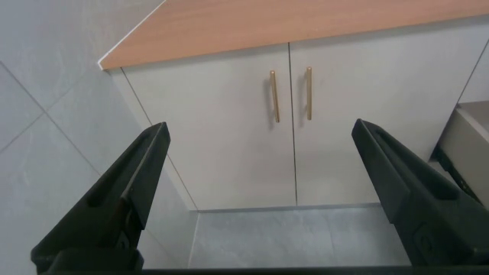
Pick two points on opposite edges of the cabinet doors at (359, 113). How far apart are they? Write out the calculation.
Real size ~ 41.0 cm
Edges: (294, 116), (453, 109)
Apparent size = sqrt((453 - 294)**2 + (116 - 109)**2) = 159 px
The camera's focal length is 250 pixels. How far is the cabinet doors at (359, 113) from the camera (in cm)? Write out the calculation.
Depth = focal length * real size / apparent size = 250 * 41.0 / 159 = 64.5 cm
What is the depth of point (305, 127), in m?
0.69
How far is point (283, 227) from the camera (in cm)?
101.6
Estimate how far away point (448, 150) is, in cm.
65.7
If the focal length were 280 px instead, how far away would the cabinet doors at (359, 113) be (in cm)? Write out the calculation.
Depth = focal length * real size / apparent size = 280 * 41.0 / 159 = 72.2 cm
